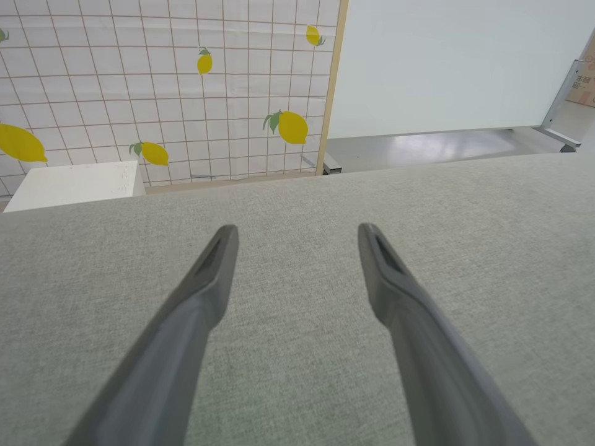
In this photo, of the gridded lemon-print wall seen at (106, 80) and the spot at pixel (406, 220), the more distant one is the gridded lemon-print wall seen at (106, 80).
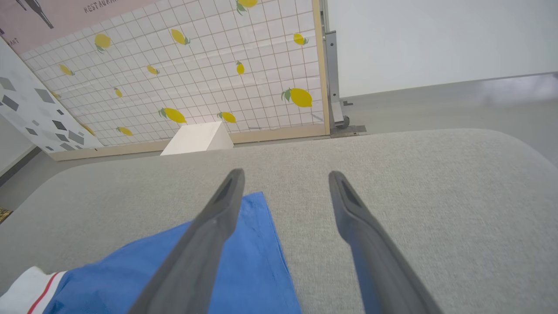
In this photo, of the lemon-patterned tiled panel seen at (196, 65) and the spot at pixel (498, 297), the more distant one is the lemon-patterned tiled panel seen at (196, 65).
